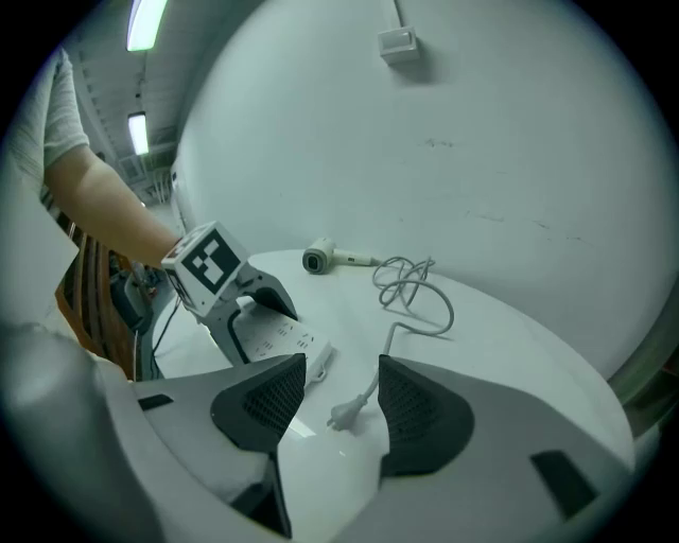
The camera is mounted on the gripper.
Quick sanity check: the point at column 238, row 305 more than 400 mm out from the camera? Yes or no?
no

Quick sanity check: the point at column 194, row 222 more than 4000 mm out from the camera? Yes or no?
no

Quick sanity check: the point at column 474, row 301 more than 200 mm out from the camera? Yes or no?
yes

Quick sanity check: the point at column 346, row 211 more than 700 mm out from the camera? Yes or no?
no

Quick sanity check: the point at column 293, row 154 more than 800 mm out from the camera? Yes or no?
no

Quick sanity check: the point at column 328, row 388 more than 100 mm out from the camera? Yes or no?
yes

